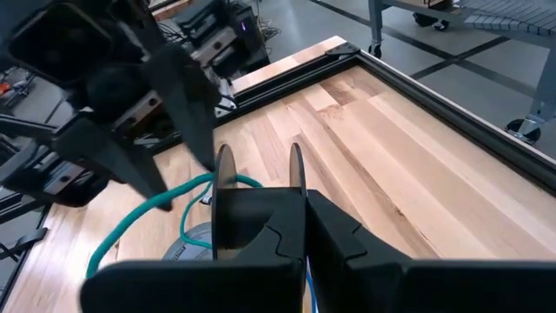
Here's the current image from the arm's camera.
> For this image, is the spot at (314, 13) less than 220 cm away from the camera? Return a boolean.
False
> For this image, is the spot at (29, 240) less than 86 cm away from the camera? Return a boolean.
True
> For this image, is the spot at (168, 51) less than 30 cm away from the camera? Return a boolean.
True
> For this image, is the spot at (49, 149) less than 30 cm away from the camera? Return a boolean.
True
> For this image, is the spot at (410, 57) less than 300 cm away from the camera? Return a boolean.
True
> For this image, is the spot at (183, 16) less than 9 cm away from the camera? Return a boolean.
False
